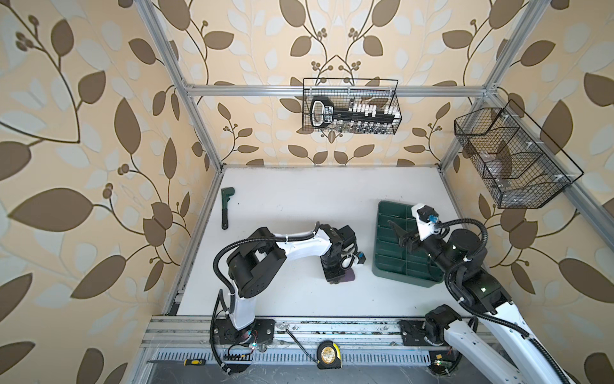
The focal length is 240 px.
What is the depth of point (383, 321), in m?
0.78
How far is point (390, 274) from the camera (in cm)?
79.4
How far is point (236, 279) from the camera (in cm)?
49.9
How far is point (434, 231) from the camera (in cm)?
57.1
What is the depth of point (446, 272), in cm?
55.1
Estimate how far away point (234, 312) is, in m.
0.59
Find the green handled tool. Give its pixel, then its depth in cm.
(224, 208), 105.3 cm
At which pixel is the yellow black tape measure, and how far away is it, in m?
(328, 354), 0.686 m
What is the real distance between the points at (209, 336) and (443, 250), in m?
0.73
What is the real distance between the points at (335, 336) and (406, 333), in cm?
22.4
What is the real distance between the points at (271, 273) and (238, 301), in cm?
13.9
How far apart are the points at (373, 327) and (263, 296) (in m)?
0.41
